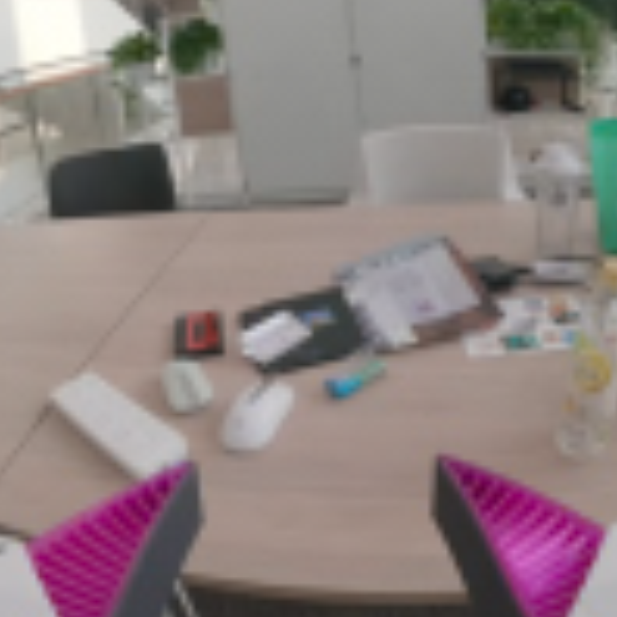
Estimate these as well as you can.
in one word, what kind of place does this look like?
office
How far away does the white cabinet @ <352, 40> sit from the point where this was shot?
3.0 m
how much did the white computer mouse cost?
i can't tell the mouse's price from a photo.
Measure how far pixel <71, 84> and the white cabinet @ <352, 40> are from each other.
3.1 m
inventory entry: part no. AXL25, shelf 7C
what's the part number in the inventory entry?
it's AXL25
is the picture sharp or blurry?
pretty blurry overall
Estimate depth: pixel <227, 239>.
1.2 m
